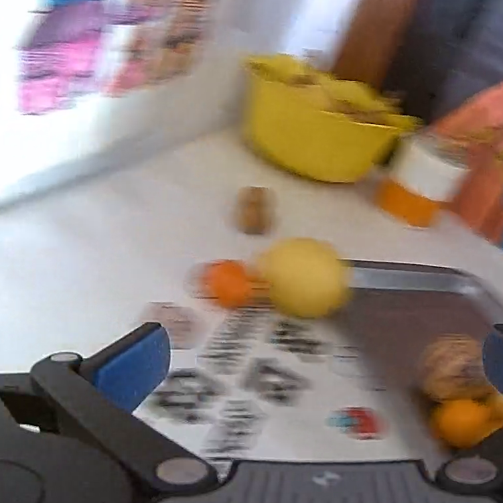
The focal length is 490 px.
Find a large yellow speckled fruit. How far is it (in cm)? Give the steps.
Position in the image: (306, 274)
Opposite edges: (291, 238), (323, 316)
Apparent span = sqrt((323 - 291)^2 + (316 - 238)^2) = 84 px
Actual span ≈ 5.7 cm
Distance from the camera = focal length * actual span / apparent span = 490 * 5.7 / 84 = 33.2 cm
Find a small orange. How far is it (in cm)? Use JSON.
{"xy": [464, 423], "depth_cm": 26.4}
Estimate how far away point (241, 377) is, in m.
0.27
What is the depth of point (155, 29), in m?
0.34
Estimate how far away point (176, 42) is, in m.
0.38
